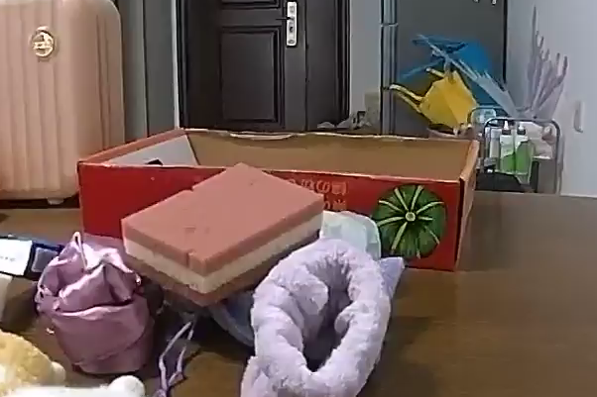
> If this photo were flipped vertically, which side would the purple satin pouch located at [90, 302] be on, left or right?
Left
> If the image were cropped to keep only x >= width / 2, would the part of the red cardboard box located at [410, 185] be cut out?
No
